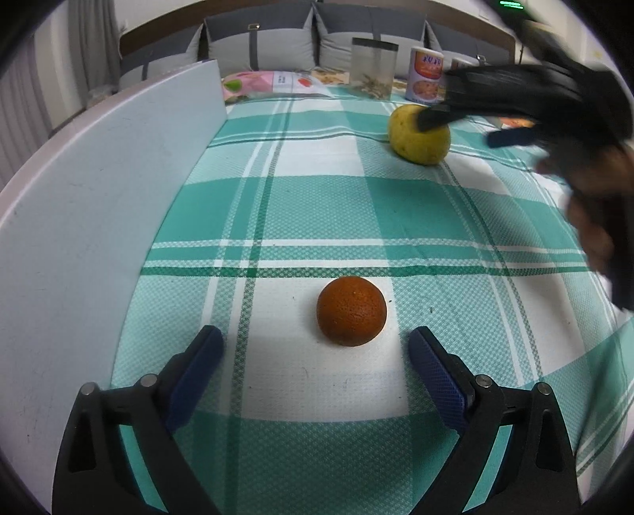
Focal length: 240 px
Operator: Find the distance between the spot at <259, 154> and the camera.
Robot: I'd say 8.7 inches.
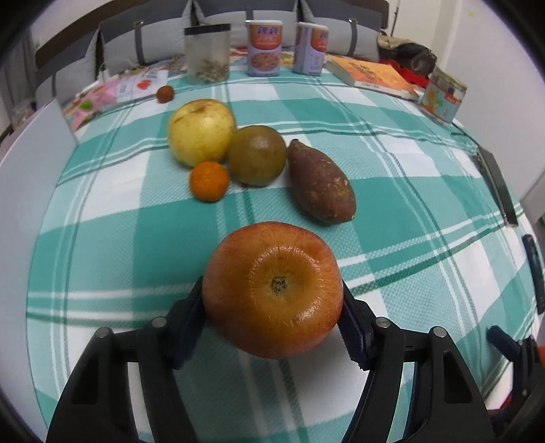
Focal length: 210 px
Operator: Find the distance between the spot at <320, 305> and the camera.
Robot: I'd say 2.9 inches.
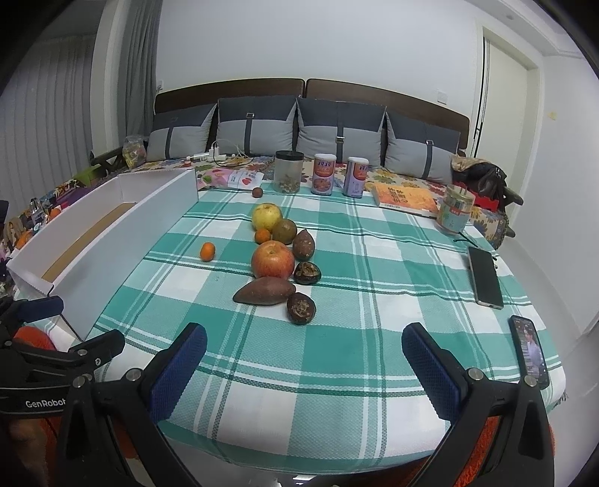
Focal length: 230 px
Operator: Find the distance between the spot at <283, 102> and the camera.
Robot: I'd say 49.4 inches.
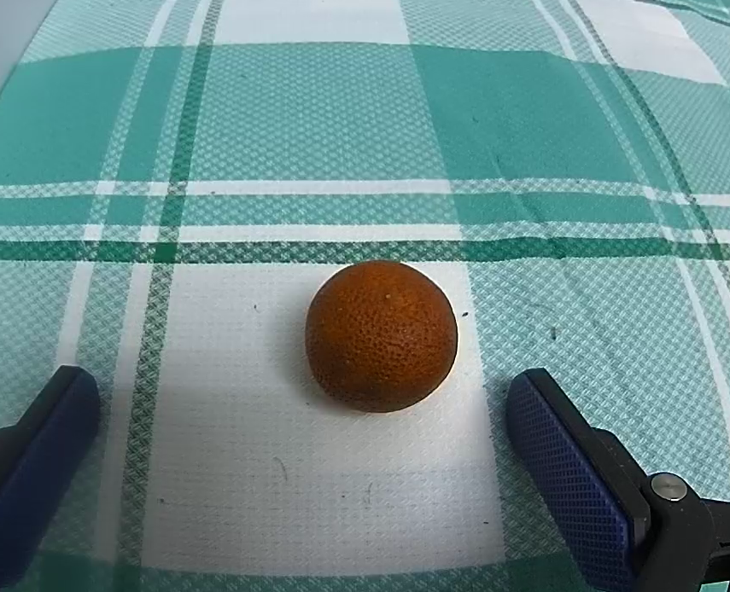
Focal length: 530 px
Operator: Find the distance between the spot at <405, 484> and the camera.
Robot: I'd say 4.2 inches.
